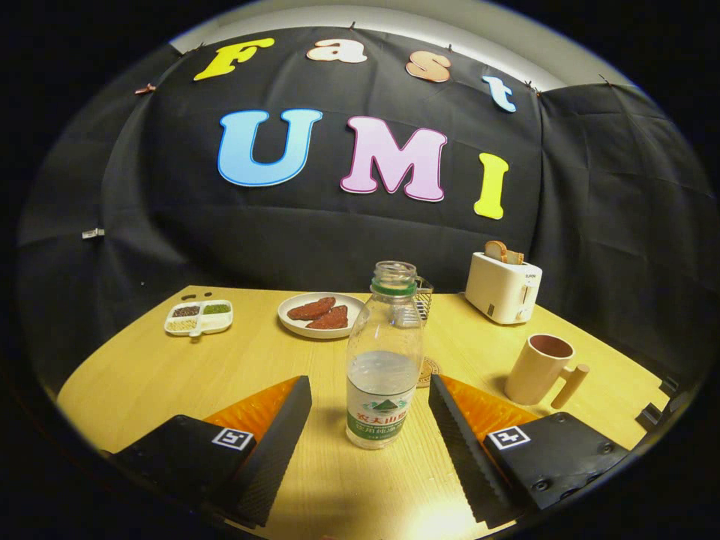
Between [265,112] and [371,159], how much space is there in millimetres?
431

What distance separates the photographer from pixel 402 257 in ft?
2.735

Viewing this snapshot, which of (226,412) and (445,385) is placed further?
(445,385)

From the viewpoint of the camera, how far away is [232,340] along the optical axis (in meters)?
0.421

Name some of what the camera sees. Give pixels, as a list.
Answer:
- tabletop [151, 375]

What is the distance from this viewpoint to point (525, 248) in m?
1.002

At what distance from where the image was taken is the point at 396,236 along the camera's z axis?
81.3cm

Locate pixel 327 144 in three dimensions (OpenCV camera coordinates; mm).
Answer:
(-114, -473, 705)

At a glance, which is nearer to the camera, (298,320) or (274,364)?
(274,364)

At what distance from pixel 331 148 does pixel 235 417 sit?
2.702 ft

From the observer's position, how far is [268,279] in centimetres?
76.3

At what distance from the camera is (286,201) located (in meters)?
0.719

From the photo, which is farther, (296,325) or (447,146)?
(447,146)

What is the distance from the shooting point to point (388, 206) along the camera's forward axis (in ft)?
2.587

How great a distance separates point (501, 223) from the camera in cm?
93.2

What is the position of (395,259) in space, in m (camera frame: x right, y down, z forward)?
(0.121, -0.043, 0.829)

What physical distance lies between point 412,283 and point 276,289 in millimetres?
682

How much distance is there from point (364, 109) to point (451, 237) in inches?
25.10
